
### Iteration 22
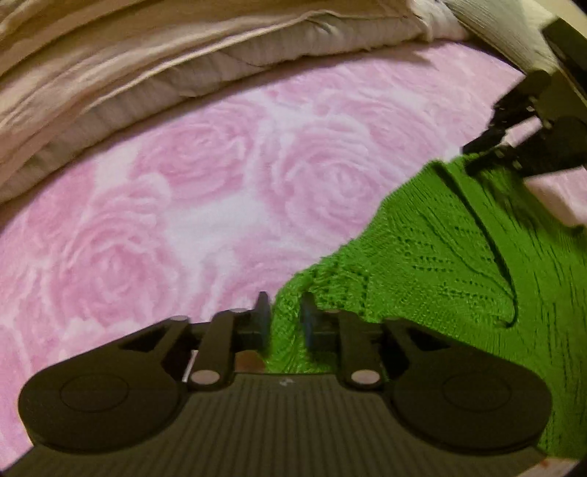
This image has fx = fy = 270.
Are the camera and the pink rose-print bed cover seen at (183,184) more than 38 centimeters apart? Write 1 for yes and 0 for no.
0
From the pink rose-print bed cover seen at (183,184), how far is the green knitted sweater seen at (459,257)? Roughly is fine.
22 centimeters.
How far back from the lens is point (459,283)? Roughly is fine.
16 centimeters.

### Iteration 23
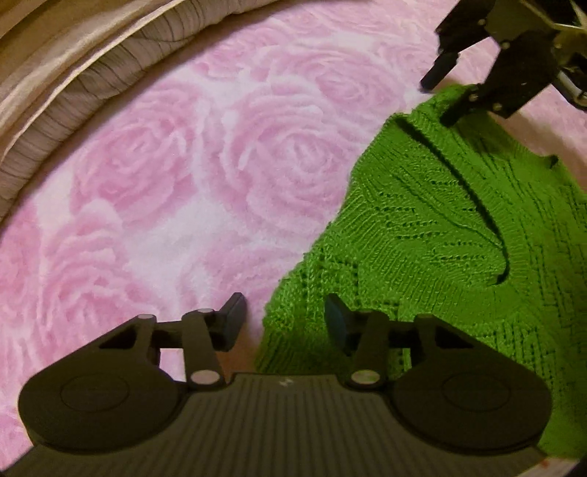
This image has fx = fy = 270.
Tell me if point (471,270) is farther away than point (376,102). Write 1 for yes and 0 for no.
0
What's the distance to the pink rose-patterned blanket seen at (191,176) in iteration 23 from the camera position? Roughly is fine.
18 centimeters.
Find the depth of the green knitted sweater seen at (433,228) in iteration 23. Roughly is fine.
18 centimeters.
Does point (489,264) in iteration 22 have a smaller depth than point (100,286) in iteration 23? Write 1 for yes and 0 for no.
0
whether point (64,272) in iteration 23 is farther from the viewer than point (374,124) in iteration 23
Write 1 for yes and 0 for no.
0
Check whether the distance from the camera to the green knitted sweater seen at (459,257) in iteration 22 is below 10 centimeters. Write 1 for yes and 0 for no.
0
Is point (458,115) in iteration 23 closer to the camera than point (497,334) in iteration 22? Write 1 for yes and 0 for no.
0
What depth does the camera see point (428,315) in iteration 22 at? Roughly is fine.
15 centimeters.
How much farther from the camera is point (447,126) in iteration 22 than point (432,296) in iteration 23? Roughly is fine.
10 centimeters.
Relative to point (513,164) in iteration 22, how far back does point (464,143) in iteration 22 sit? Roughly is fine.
7 centimeters.
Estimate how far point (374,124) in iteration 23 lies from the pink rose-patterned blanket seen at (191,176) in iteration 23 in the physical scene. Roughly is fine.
15 centimeters.
